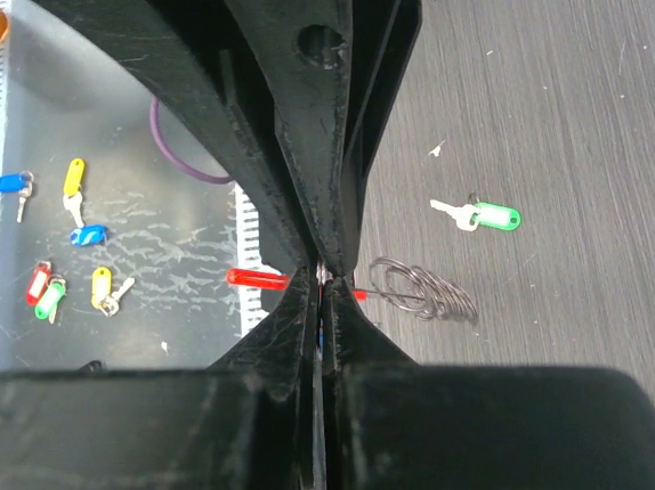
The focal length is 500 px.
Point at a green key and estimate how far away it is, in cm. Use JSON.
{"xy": [496, 217], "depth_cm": 48.9}
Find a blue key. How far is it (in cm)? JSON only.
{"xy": [9, 182], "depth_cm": 63.4}
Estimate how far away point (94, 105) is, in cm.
63.4
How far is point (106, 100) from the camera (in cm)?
63.1
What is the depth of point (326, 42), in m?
0.08
